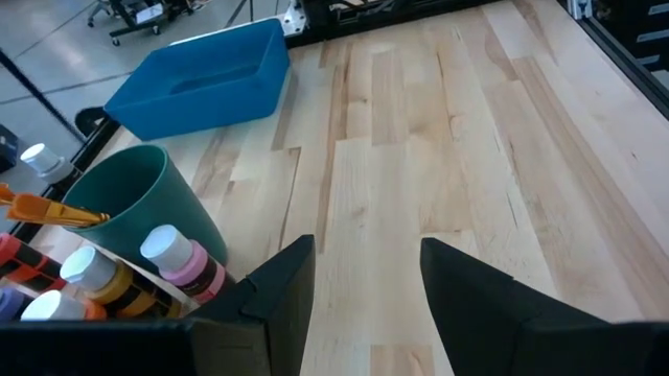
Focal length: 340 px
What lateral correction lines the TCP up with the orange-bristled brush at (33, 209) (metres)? 0.184 metres to the left, approximately.
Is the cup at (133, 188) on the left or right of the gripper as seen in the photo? Left, judging by the image.
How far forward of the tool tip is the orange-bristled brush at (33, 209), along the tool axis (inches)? Roughly 3.1 inches.
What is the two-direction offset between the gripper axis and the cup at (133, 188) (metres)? Shift 0.188 metres to the left and 0.042 metres down.
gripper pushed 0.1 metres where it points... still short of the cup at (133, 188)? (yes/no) yes
